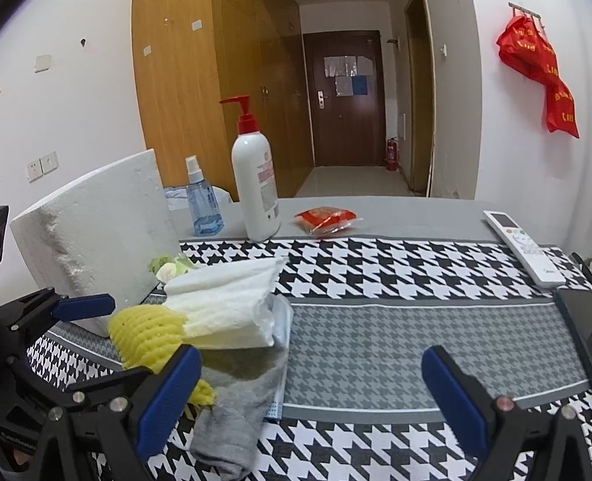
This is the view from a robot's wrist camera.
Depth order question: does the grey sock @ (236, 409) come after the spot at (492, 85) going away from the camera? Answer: No.
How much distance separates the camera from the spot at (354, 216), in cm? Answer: 36.1 cm.
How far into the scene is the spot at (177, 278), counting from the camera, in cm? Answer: 21.1 cm.
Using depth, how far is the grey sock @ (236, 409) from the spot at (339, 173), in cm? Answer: 350.4 cm.
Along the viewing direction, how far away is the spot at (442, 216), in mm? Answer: 384 mm.
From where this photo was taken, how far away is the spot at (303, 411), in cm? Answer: 15.2 cm.
